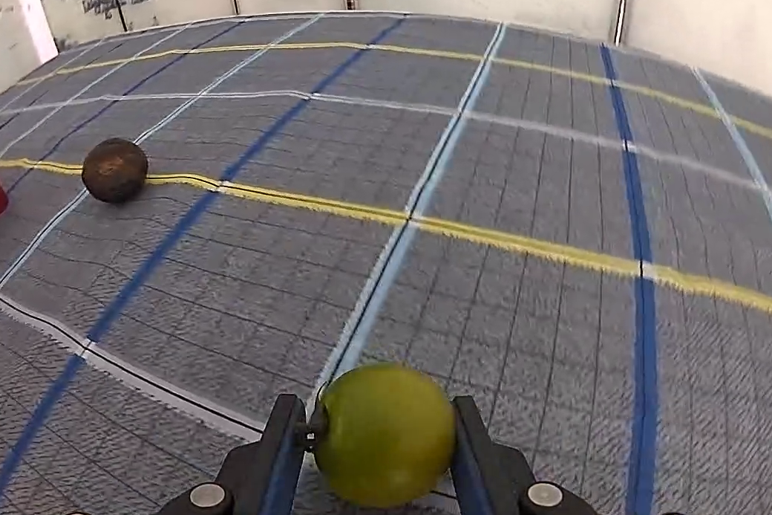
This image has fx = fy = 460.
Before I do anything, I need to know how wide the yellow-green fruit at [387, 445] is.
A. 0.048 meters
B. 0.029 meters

B

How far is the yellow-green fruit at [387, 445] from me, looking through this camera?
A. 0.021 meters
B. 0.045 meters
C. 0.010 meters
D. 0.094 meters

D

